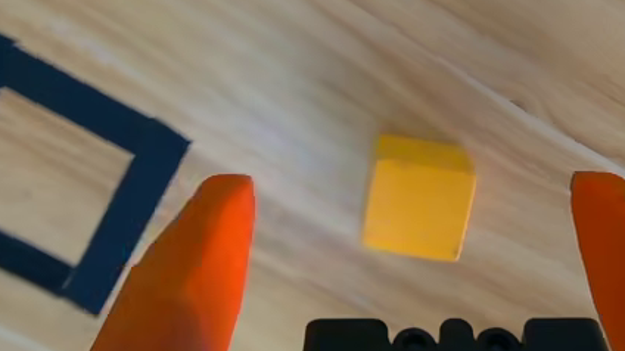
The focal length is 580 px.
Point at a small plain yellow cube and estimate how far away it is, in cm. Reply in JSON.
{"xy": [425, 179], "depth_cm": 22.1}
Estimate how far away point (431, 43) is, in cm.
24.6
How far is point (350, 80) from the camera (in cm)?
24.9
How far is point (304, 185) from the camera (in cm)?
26.1
